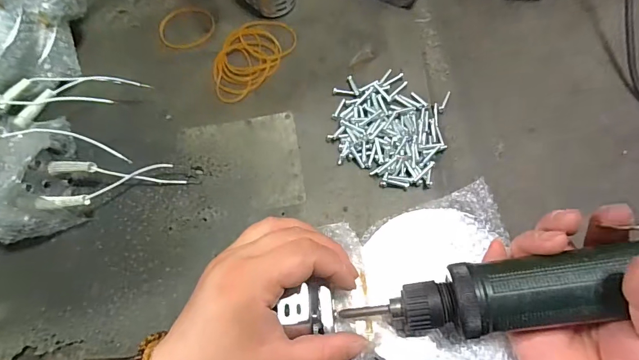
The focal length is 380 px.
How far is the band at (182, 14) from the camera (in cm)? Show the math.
Opposite edges: (158, 28), (215, 28)
True size ≈ 5.8 cm
Apparent size = 215 − 158 = 57 px
Distance = focal length × true size / apparent size = 380 × 5.8 / 57 = 38.7 cm
